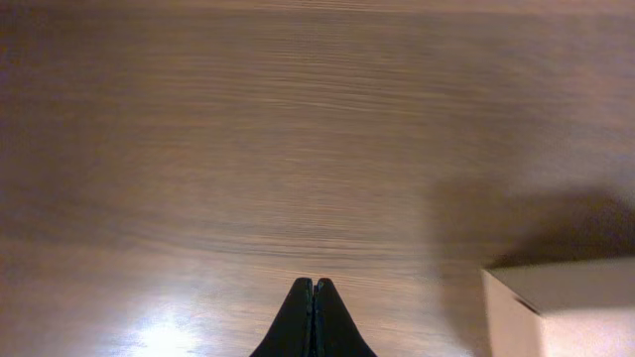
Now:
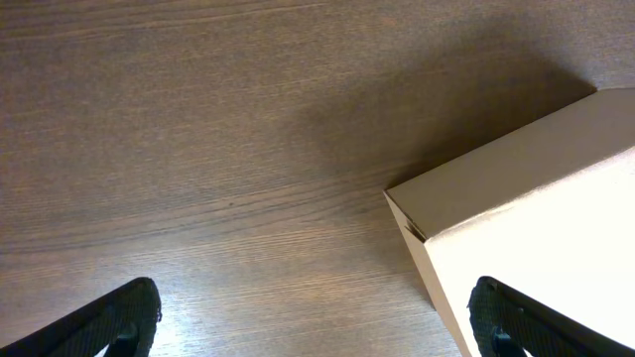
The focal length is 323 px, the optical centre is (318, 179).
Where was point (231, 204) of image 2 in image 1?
[340, 245]
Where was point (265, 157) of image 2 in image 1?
[376, 215]
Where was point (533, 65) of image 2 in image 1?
[606, 192]
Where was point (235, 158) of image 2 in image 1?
[353, 210]
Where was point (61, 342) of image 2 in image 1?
on the gripper
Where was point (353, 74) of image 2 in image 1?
[459, 169]
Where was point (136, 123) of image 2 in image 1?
[287, 168]
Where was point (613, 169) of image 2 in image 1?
out of view
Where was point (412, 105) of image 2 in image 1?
[500, 202]
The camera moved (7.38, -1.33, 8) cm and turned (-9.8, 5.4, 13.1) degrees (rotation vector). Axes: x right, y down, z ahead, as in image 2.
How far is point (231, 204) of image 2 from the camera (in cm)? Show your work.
Same point in image 1: (340, 245)
Lens distortion: small
With the camera's turn undone = (340, 245) rotated by (9.8, -5.4, -13.1) degrees = (317, 186)
Parallax in x = 317 - 231 = 86 px
Pixels from centre = 317 - 318 = -1 px
Depth = (focal length × move right - pixels from centre × move ahead) / parallax = (323 × 7.38 - (-1) × 8) / 86 = (2383.74 - (-8)) / 86 = 2391.74 / 86 = 27.8 cm
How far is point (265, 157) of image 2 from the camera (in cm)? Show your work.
Same point in image 1: (376, 215)
Lens distortion: small
With the camera's turn undone = (376, 215) rotated by (9.8, -5.4, -13.1) degrees = (345, 149)
Parallax in x = 345 - 265 = 80 px
Pixels from centre = 345 - 318 = 27 px
Depth = (focal length × move right - pixels from centre × move ahead) / parallax = (323 × 7.38 - 27 × 8) / 80 = (2383.74 - 216) / 80 = 2167.74 / 80 = 27.1 cm
